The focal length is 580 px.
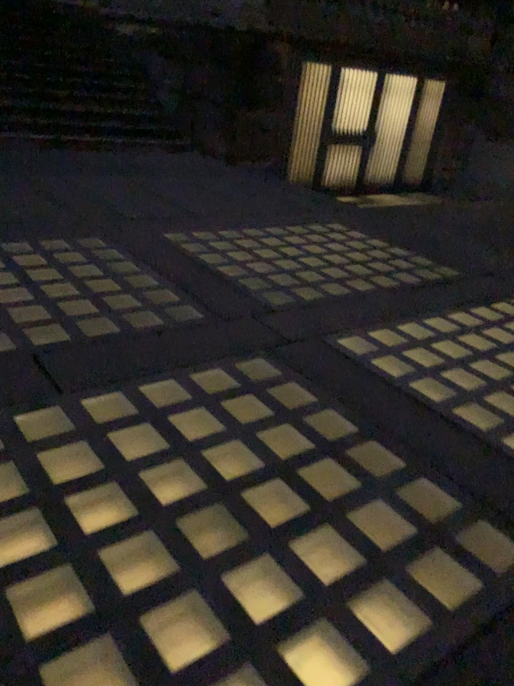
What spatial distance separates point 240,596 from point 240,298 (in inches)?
89.5

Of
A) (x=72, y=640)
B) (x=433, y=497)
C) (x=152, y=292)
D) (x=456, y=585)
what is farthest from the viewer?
(x=152, y=292)

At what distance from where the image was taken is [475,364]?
331 cm

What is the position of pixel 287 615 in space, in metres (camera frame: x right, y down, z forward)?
(0.09, 0.77, 1.66)

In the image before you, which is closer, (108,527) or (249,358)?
(108,527)

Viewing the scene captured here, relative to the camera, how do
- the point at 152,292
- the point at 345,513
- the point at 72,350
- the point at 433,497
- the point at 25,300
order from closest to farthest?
1. the point at 345,513
2. the point at 433,497
3. the point at 72,350
4. the point at 25,300
5. the point at 152,292

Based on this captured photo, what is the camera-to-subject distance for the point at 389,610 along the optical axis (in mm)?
1730

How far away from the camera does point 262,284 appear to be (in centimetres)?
402

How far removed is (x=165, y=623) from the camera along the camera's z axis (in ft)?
5.21

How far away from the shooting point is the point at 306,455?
2358 millimetres

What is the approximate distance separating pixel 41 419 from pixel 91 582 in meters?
0.83

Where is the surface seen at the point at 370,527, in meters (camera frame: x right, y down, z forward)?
(0.39, 0.64, 2.03)

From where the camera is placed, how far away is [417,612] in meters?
1.73

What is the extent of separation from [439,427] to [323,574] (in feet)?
3.63

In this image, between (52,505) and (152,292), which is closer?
(52,505)

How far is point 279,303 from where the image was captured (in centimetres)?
375

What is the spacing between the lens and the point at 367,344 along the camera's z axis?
3.36 m

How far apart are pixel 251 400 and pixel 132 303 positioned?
115cm

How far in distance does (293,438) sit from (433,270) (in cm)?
294

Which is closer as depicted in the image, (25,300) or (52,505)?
(52,505)

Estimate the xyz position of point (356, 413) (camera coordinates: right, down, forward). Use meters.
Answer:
(0.46, 0.33, 2.69)

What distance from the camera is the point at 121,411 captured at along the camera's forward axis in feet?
8.05

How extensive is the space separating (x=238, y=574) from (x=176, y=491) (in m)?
0.40
